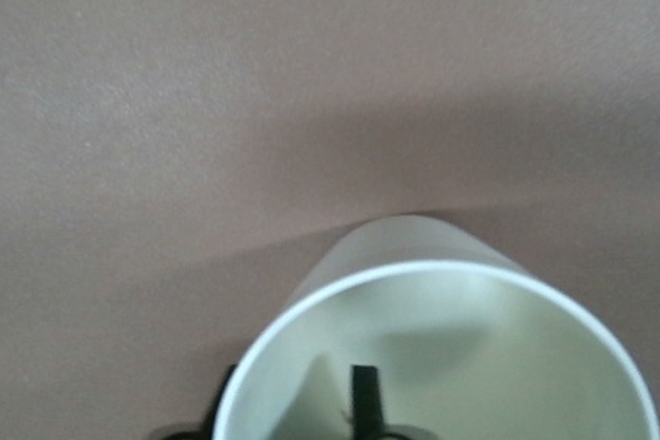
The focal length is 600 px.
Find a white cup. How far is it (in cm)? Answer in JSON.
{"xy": [493, 360], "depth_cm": 17.0}
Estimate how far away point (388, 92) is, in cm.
17.9
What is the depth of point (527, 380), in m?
0.156
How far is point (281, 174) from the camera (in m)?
0.182
